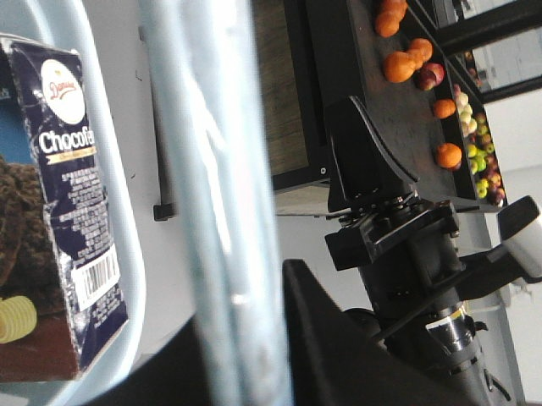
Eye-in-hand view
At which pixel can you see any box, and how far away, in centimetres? [58, 211], 14 cm
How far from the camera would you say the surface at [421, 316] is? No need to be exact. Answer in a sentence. The distance between the lens and the surface at [421, 316] is 26 cm.
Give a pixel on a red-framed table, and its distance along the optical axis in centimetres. I can't spot any red-framed table.
